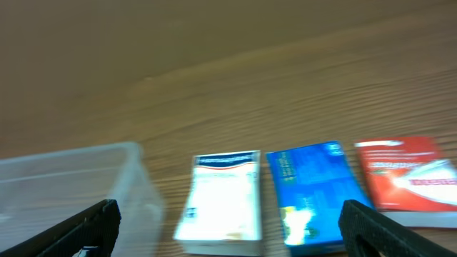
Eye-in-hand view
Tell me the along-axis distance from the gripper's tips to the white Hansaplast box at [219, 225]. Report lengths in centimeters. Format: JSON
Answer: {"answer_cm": 8.5}
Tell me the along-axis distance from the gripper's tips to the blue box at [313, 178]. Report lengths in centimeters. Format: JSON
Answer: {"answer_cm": 12.0}
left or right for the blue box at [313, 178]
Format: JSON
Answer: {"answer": "right"}
